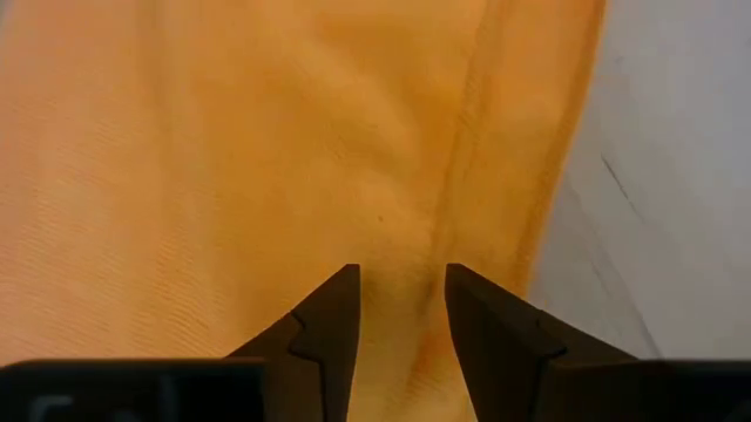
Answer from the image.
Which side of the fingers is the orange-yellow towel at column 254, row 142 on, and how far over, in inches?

2.1 inches to the left

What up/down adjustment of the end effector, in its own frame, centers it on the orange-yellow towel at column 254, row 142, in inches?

1.3 inches up

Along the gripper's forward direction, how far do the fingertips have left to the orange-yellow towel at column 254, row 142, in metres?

0.038 metres

